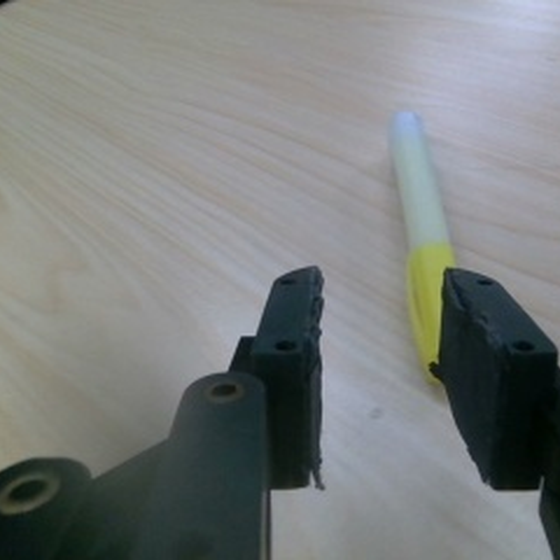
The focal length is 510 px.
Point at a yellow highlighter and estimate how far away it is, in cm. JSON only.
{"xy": [430, 257], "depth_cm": 17.5}
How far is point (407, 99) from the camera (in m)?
0.26
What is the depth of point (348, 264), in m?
0.20
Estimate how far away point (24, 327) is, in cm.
20.6
